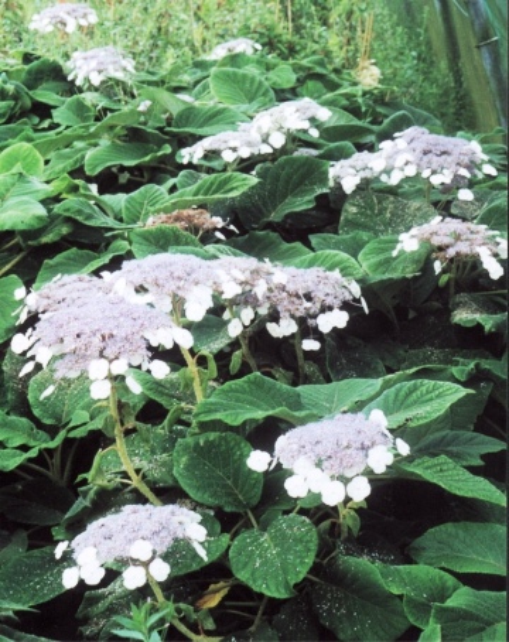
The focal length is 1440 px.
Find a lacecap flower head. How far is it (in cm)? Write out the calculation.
Position in the image: (332, 456)
Endpoints: (249, 467), (405, 443)
Size in the image = √((405 − 249)² + (467 − 443)²) = 158 px
Actual size ≈ 13.5 cm
Depth = focal length × actual size / size in the image = 1440 × 13.5 / 158 = 123.0 cm
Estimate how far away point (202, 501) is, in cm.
136.5
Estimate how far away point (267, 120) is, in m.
1.95
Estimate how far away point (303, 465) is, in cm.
122.3
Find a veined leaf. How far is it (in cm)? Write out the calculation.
Position in the image: (217, 471)
Endpoints: (177, 443), (258, 499)
Size in the image = √((258 − 177)² + (499 − 443)²) = 98 px
Actual size ≈ 9.4 cm
Depth = focal length × actual size / size in the image = 1440 × 9.4 / 98 = 138.1 cm
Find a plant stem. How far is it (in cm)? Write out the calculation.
Position in the image: (125, 454)
Endpoints: (112, 382), (154, 505)
Size in the image = √((154 − 112)² + (505 − 382)²) = 130 px
Actual size ≈ 12.4 cm
Depth = focal length × actual size / size in the image = 1440 × 12.4 / 130 = 137.4 cm
